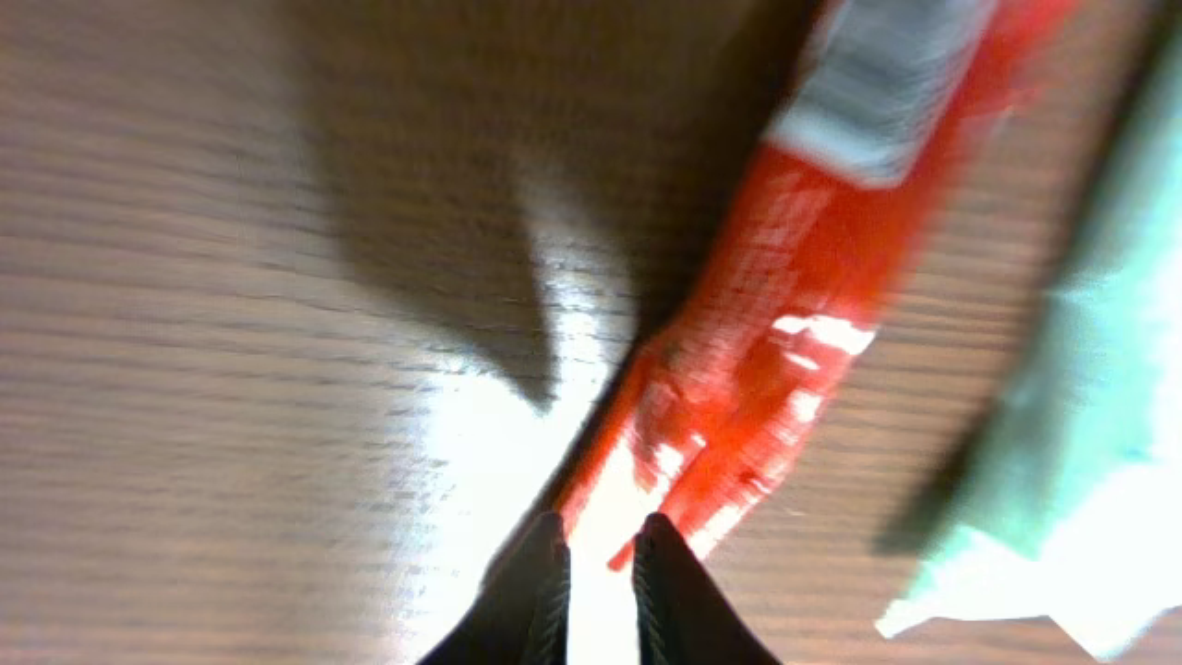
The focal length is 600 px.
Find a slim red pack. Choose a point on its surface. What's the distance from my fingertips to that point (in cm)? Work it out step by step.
Where the fingertips would meet: pixel (589, 545), depth ≈ 9.5 cm
Slim red pack: pixel (905, 93), depth ≈ 7.3 cm
Forward = object depth − fingertip depth = 7.3 − 9.5 = -2.2 cm
Right of the fingertips ≈ 3.9 cm
Down from the fingertips ≈ -6.3 cm
Total distance = √(forward² + right² + down²) = √((-2.2)² + 3.9² + (-6.3)²) = 7.7 cm
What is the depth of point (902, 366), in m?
0.111
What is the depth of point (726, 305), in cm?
8.9
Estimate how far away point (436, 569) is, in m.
0.125
